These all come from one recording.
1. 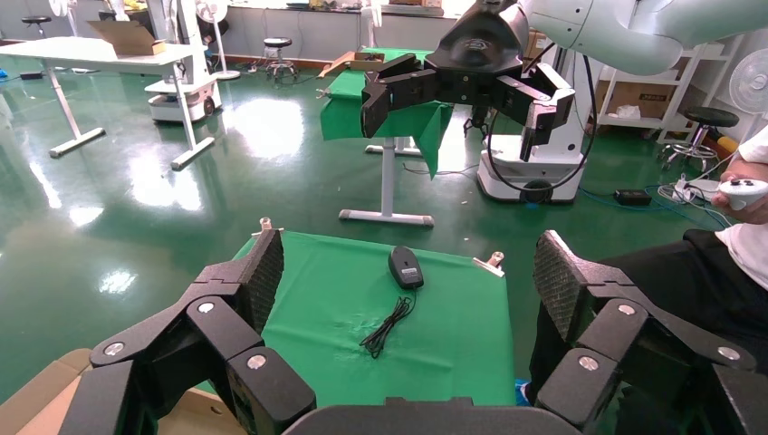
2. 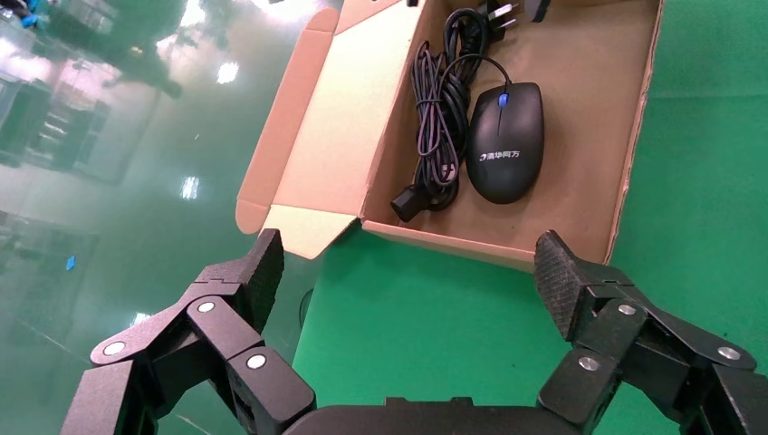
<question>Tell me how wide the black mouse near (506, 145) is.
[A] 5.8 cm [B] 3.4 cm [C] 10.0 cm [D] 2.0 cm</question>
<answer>[A]</answer>
